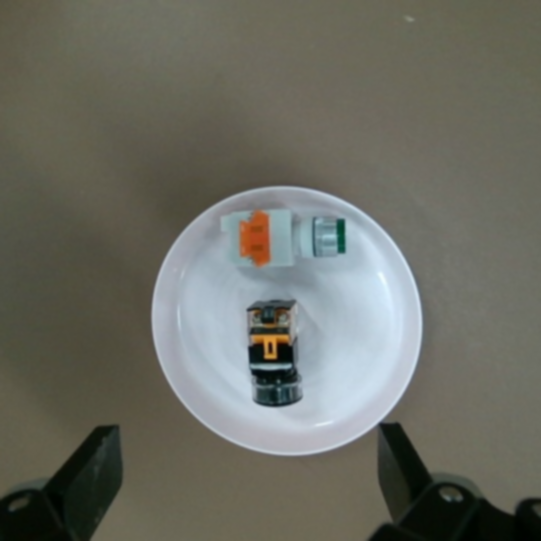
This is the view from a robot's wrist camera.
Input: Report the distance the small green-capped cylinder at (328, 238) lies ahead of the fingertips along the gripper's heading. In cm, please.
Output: 11.9
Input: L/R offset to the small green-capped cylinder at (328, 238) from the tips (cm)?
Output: right by 4.4
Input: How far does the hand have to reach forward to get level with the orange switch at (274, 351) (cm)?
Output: 11.5
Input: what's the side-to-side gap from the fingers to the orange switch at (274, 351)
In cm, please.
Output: right by 1.0
